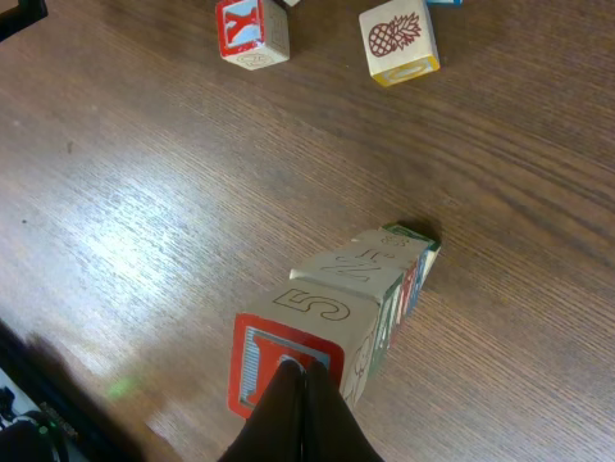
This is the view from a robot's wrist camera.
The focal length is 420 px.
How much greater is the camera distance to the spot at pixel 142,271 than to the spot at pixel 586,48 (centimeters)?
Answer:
It's 12.7 centimeters deeper.
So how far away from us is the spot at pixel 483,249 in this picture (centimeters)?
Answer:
22.0 centimeters, roughly.
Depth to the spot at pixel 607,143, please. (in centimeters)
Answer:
19.3 centimeters from the camera.
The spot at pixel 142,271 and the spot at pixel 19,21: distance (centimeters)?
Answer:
The distance is about 17.8 centimeters.
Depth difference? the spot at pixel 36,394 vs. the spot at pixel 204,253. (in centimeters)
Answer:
About 7.1 centimeters.
